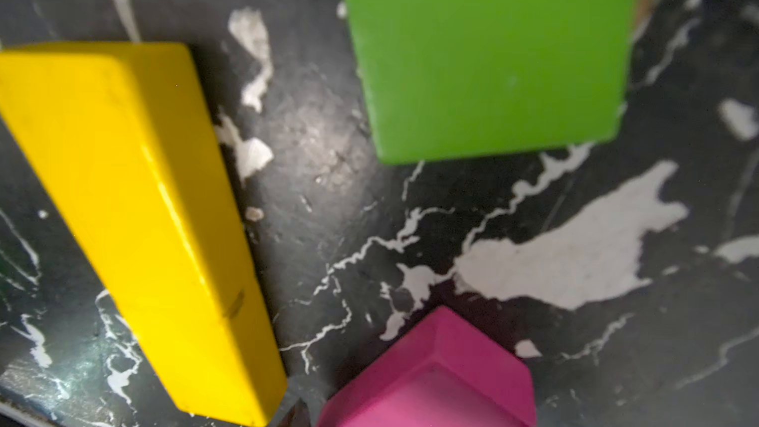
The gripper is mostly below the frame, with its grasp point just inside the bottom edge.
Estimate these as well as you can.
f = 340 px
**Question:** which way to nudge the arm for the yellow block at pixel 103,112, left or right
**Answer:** Left

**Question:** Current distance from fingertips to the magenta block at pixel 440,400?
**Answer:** Around 2.9 cm

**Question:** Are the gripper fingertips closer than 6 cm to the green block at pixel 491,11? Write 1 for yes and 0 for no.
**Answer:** 0

